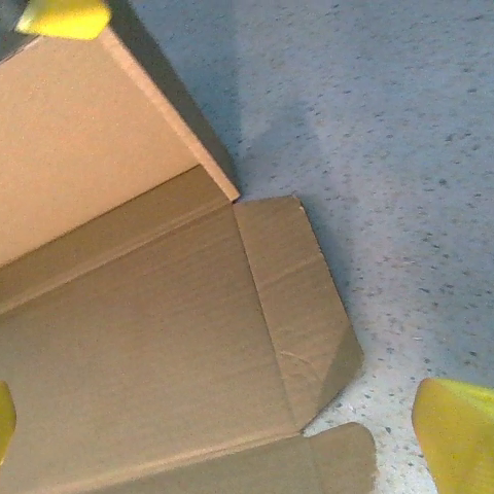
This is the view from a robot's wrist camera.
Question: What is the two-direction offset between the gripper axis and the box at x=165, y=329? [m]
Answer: 0.031 metres left, then 0.101 metres down.

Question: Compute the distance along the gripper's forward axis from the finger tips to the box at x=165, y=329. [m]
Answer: Around 0.160 metres.

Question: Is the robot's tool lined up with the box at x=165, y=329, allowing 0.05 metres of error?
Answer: No.

